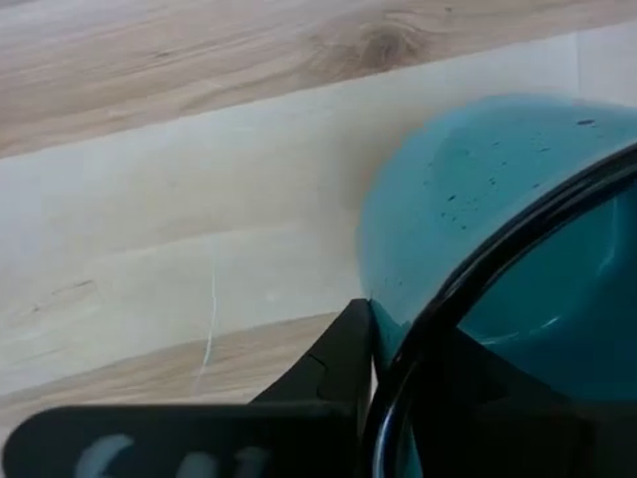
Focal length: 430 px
- shallower of the spot at column 514, row 243 and the spot at column 426, row 89: spot at column 514, row 243
- depth at the spot at column 538, row 201 (millimetres): 67
- the spot at column 206, row 138 depth (millimetres): 160
- the spot at column 206, row 311 depth (from camera) (millimetres): 190
- Distance (the spot at column 538, row 201, the spot at column 106, row 199) (millimetres): 157
- depth to the spot at column 209, row 255 (millimetres): 179
